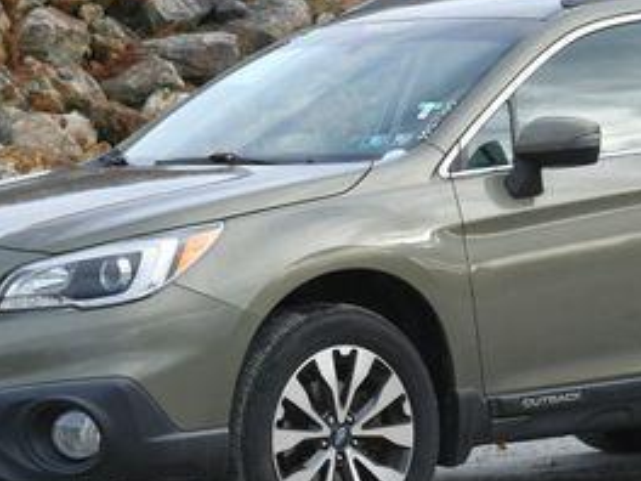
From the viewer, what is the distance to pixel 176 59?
2369cm

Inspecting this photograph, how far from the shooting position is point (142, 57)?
23.7 m

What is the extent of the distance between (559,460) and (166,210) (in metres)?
3.28

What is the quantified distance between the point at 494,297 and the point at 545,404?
402mm

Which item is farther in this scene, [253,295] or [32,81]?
[32,81]

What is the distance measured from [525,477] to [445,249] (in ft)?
7.33

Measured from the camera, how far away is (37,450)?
317 inches

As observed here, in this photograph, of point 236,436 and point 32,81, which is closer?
point 236,436

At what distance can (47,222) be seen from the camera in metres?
8.26

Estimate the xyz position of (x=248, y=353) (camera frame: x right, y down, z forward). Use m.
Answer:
(-0.21, 0.33, 8.16)

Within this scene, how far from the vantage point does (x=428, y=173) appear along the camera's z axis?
855cm

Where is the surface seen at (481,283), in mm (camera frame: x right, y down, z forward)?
(492, 130, 8560)

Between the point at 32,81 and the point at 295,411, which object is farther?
the point at 32,81

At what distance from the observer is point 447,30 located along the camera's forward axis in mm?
9275

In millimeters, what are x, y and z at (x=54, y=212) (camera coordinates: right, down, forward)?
(-788, -84, 8380)

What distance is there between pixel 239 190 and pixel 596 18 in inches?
59.9

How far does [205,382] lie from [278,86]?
5.54 ft

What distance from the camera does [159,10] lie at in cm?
2451

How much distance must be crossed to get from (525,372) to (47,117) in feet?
43.9

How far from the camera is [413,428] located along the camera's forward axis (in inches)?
331

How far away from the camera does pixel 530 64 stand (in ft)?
29.3
